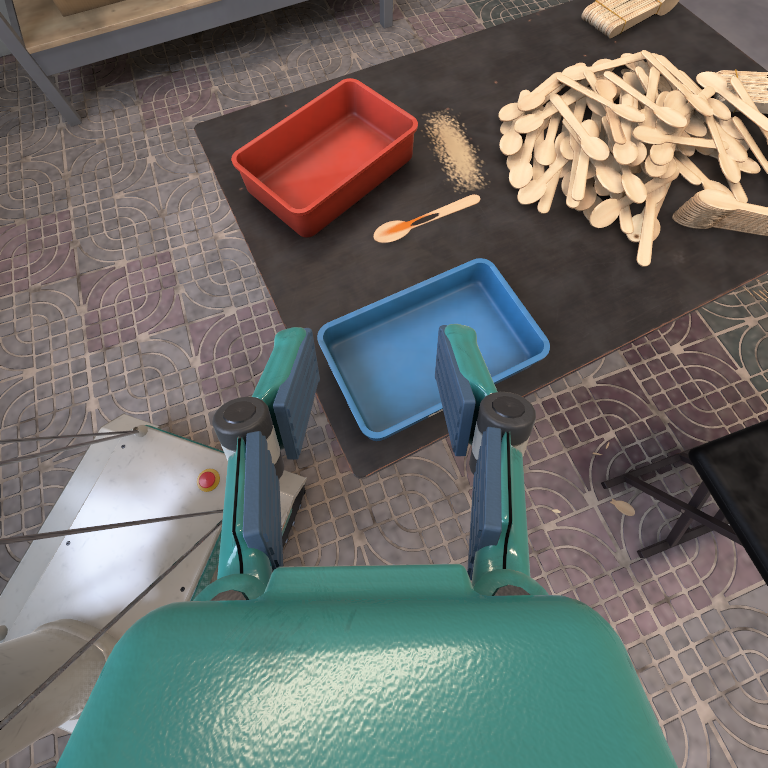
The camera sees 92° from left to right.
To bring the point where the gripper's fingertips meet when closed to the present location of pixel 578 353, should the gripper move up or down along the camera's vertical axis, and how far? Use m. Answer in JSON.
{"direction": "up", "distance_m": 0.031}

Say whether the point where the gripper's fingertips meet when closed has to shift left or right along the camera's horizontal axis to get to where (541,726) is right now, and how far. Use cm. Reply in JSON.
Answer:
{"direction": "right", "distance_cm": 2.0}

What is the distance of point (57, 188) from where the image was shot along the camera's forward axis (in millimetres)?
1343

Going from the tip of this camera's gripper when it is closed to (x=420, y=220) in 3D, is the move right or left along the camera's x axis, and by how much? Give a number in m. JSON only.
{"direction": "right", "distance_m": 0.051}

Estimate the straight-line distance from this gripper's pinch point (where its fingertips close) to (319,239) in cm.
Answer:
40.3

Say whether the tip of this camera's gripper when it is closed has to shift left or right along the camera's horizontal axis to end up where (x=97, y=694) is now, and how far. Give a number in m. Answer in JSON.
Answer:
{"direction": "left", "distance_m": 0.032}

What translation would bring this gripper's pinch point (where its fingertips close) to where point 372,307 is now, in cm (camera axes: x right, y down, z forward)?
(-1.0, -7.9, 26.9)

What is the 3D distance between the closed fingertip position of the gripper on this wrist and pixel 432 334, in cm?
30.9

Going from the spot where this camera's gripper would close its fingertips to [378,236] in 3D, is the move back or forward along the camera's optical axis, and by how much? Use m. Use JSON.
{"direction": "forward", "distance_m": 0.348}

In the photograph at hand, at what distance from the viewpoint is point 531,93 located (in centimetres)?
57.2

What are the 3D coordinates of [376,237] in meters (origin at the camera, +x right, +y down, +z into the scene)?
(-0.010, -0.190, 0.484)

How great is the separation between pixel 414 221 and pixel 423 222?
12mm

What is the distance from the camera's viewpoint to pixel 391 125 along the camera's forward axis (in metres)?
0.521

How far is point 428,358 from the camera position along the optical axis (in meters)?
0.424

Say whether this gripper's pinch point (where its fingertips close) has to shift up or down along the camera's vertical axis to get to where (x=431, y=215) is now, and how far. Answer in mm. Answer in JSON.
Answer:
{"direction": "up", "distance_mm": 221}

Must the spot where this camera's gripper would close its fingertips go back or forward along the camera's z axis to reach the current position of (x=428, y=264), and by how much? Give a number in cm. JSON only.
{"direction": "forward", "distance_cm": 33.6}

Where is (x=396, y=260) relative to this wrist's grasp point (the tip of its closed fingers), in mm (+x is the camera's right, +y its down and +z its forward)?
(19, -153, 338)

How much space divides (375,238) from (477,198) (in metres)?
0.154

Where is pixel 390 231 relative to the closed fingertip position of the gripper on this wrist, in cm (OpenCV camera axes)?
(1.1, -19.6, 35.1)
